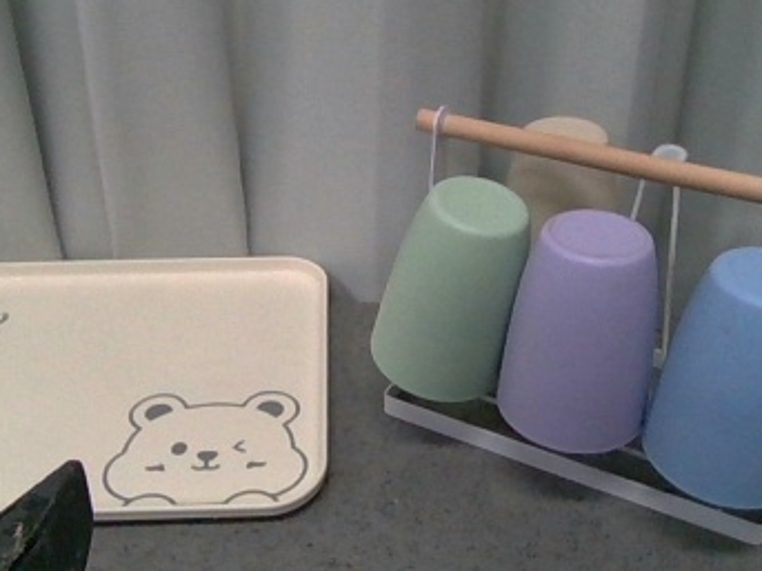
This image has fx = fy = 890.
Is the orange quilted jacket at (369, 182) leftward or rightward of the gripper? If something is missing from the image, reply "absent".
absent
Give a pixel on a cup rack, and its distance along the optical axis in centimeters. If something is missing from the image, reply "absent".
(665, 158), 46.8 centimetres
